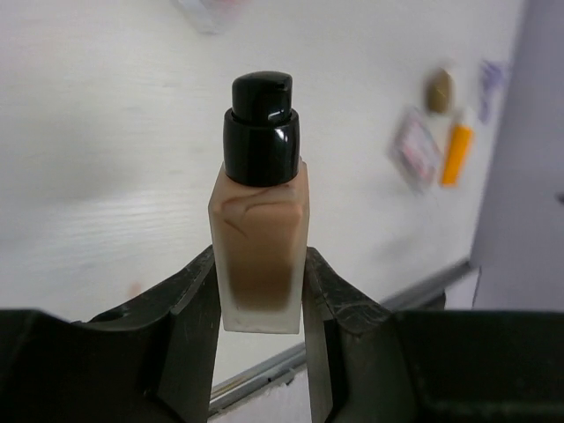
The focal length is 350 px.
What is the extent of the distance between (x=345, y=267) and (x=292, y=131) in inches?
12.93

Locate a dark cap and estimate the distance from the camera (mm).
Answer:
(262,128), 95 mm

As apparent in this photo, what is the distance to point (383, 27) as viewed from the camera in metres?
0.370

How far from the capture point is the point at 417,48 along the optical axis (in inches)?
16.74

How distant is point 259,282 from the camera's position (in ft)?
0.391

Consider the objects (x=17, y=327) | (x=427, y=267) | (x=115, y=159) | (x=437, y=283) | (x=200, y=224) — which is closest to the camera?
(x=17, y=327)

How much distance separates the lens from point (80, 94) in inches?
7.48

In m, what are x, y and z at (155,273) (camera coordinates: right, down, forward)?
(-0.084, 0.041, 0.243)

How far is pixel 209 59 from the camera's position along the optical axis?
23.9 cm

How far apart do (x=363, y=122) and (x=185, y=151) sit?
0.217m

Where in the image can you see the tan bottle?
[261, 256]

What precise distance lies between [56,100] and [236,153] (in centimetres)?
14.1

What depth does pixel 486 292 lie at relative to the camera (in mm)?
774

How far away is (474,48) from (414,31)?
0.668 ft

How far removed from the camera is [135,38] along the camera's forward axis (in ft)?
0.666

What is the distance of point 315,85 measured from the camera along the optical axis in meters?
0.315

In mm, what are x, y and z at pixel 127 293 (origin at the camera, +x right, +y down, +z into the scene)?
(-100, 53, 232)

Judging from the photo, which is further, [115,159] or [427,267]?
[427,267]

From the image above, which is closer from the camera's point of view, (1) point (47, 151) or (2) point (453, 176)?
(1) point (47, 151)
